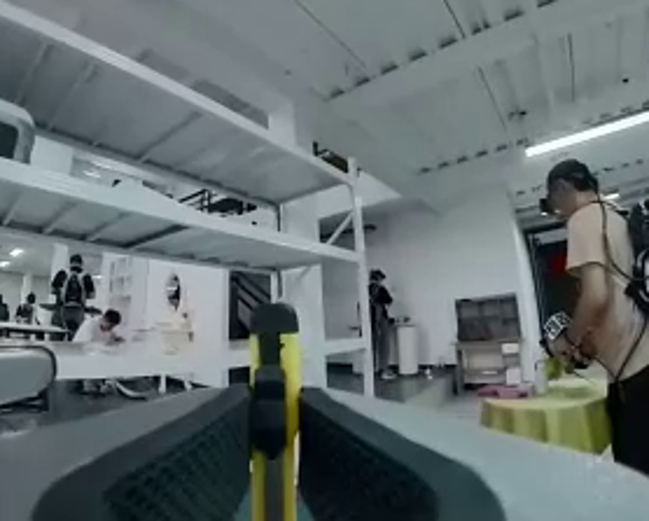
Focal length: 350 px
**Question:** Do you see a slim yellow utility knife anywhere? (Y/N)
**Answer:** Y.

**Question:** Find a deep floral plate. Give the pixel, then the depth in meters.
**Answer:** Can't see any deep floral plate.

